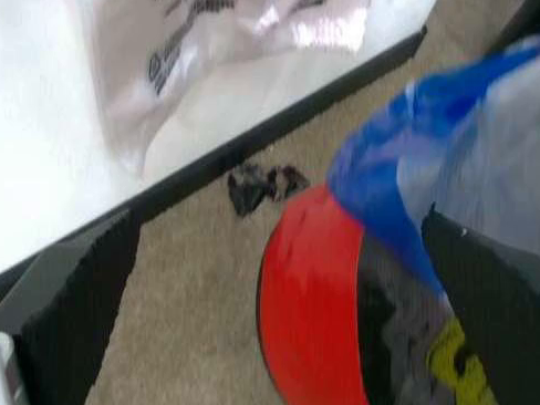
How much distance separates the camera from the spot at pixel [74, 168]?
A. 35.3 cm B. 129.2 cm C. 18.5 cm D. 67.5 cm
A
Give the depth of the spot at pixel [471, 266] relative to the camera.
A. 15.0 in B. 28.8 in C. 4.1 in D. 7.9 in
C
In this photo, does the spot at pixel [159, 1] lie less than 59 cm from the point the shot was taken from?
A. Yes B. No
A
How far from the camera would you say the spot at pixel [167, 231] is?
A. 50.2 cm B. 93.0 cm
A
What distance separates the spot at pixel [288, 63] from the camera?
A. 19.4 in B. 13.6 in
A
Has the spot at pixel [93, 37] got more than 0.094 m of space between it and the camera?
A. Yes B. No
A
